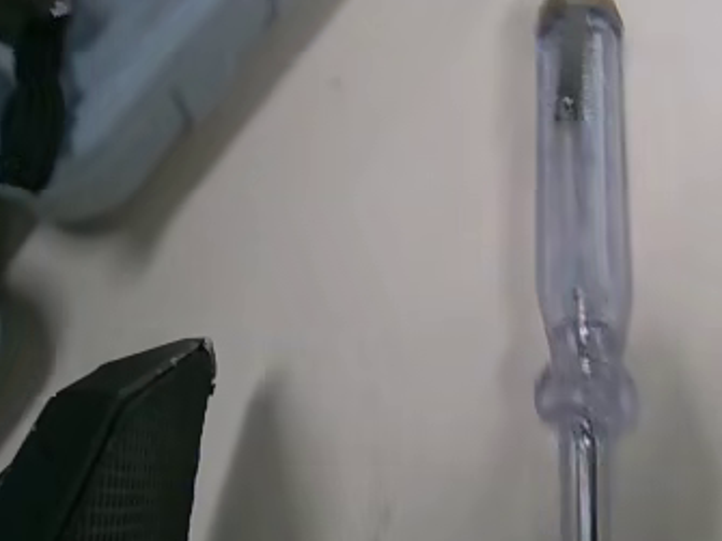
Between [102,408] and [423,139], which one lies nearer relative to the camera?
[102,408]

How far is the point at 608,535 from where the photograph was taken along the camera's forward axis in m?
0.10

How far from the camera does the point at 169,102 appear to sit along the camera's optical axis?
12.3 cm

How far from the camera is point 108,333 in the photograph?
0.12 meters

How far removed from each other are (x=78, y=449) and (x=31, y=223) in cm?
7.1

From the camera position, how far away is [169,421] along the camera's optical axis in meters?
0.09

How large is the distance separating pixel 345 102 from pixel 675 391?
6.5cm

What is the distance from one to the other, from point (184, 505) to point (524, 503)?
0.04m

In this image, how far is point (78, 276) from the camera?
0.407 feet

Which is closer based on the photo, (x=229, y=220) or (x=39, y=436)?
(x=39, y=436)

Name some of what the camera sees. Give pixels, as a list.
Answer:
- clear-handled screwdriver (582, 272)

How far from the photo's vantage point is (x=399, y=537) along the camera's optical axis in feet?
0.34

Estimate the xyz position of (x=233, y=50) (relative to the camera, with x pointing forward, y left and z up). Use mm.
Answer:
(130, 20, 34)

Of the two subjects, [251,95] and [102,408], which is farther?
[251,95]

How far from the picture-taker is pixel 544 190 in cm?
11.9

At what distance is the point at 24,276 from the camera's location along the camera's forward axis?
0.13 meters

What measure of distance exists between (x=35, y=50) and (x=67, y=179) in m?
0.03

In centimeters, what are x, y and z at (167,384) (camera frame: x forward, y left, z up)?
(8.9, 2.1, -1.2)
